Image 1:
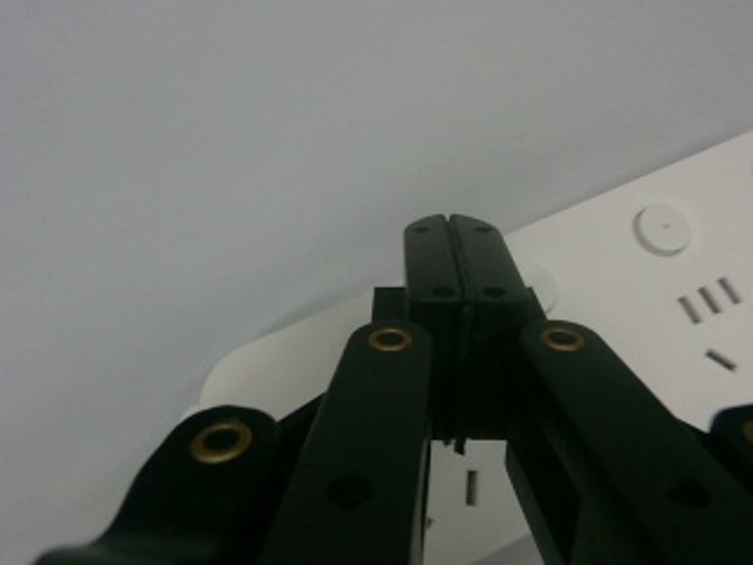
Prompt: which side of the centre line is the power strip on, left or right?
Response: right

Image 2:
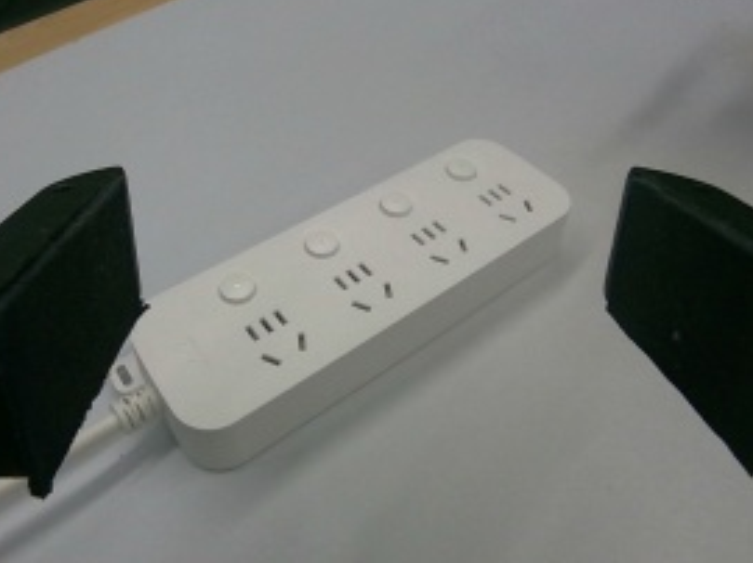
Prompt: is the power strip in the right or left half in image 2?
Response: left

